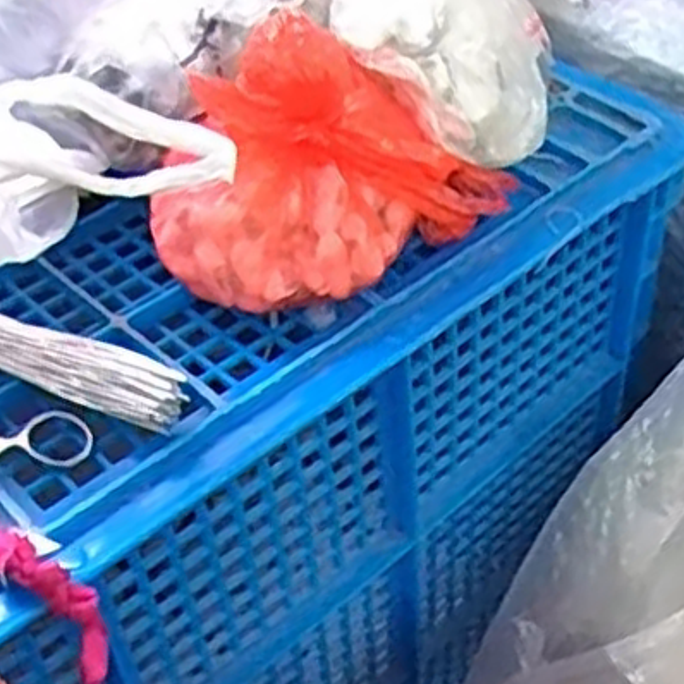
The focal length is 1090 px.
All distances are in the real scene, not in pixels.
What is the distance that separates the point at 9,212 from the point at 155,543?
0.541 feet

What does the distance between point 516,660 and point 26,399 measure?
11.70 inches

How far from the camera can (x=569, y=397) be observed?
0.665m

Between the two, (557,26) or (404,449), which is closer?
(404,449)

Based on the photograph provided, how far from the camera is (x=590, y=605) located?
22.88 inches

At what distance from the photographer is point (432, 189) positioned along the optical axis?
0.524 metres

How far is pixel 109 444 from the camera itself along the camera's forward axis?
0.469 meters

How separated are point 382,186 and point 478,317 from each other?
0.089 metres

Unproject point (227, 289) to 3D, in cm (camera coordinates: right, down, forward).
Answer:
(-5.2, -2.4, 49.1)

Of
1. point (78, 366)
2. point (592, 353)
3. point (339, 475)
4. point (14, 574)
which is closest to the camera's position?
point (14, 574)

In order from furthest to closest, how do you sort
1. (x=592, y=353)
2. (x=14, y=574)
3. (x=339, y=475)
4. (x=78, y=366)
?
(x=592, y=353)
(x=339, y=475)
(x=78, y=366)
(x=14, y=574)

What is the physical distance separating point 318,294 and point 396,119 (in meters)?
0.107

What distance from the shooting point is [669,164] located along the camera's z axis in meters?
0.580

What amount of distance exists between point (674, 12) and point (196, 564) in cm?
46.0

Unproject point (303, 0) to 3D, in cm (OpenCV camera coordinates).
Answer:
(-2.1, -18.8, 59.2)

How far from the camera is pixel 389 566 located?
23.59 inches

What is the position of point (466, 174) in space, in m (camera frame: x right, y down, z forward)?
(0.061, -0.082, 0.530)

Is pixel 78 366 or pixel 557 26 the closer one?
pixel 78 366

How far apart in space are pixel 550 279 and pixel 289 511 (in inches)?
7.48

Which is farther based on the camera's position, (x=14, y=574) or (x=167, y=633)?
(x=167, y=633)

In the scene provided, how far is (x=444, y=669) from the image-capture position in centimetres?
73.3

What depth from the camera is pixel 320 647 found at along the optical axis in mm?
600

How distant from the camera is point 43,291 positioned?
1.810ft
